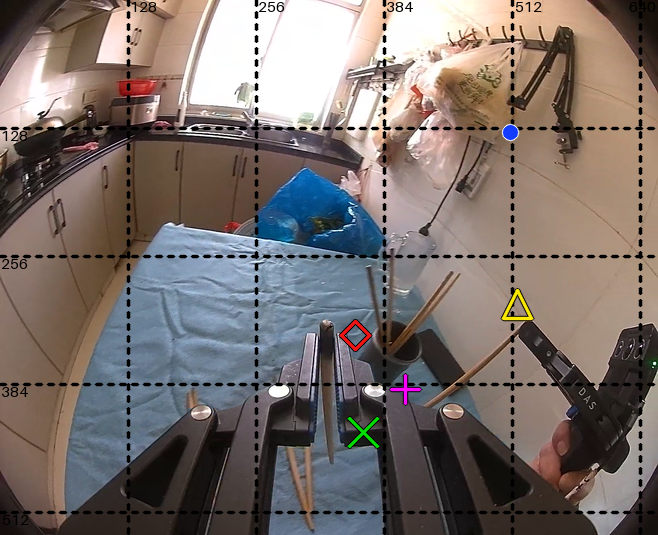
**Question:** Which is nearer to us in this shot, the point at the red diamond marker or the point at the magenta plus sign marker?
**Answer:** the point at the magenta plus sign marker

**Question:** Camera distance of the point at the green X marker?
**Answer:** 2.6 inches

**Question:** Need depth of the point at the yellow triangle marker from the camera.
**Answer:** 18.5 inches

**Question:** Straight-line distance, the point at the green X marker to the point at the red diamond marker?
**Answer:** 16.8 inches

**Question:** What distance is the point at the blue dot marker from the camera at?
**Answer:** 18.5 inches

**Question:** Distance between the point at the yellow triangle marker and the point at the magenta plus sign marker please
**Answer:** 13.5 inches

